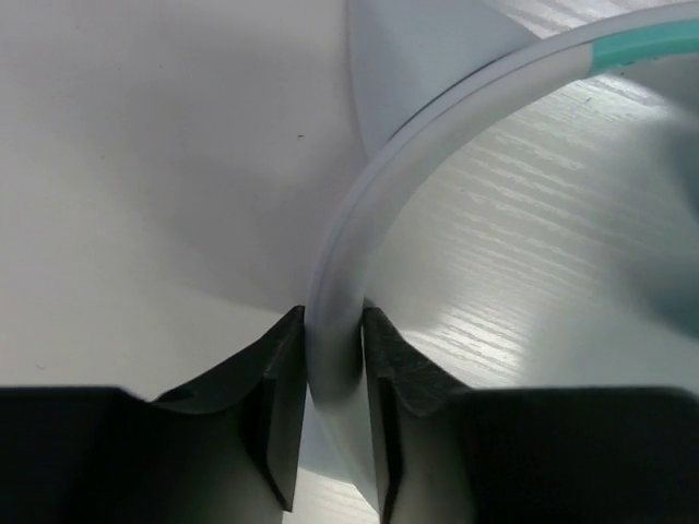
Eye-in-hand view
Question: How far does the white headband at x=328, y=295 sit from the point at x=310, y=421 (inches)?
Answer: 2.5

Question: depth from camera for the white headband at x=328, y=295
Use inches.
Answer: 5.2

Question: Looking at this photo, would you say the point at x=310, y=421 is nearer to the camera than the point at x=217, y=132?
Answer: No.

